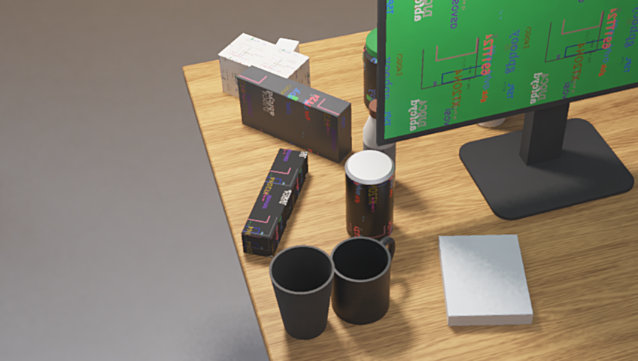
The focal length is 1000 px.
**Could you work out the distance between the box @ (274, 203) and the mug @ (362, 265) (metres)?**
0.16

**Of the point at (372, 22) and the mug @ (362, 265), which one is farther from the camera?**
point at (372, 22)

**What's nearer the camera in this picture, the point at (59, 232) or the can @ (369, 195)?**
can @ (369, 195)

**Range to the point at (559, 19) (metres)?**
1.29

**How far back is the point at (141, 276) relative to the point at (344, 107), as seen by the camera (metres)?**
0.98

**camera to the box @ (274, 203) distance pls
Measure in metres.**
1.39

**How far does the point at (313, 220) lie from the point of view of this shot (metres)?**
1.42

**Distance from the point at (141, 276) to the can @ (369, 195) (metres)?**
1.25

